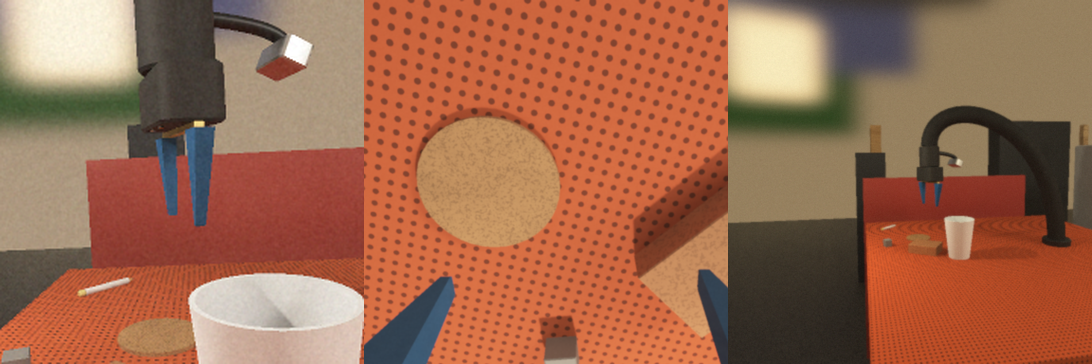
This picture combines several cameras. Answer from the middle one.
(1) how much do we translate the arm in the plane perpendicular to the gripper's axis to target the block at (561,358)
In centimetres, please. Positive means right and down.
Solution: -1.8, 14.4
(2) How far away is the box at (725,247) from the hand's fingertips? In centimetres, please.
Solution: 14.5
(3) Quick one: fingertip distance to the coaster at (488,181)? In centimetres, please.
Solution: 13.9
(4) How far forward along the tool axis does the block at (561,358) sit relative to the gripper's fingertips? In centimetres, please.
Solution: 10.7
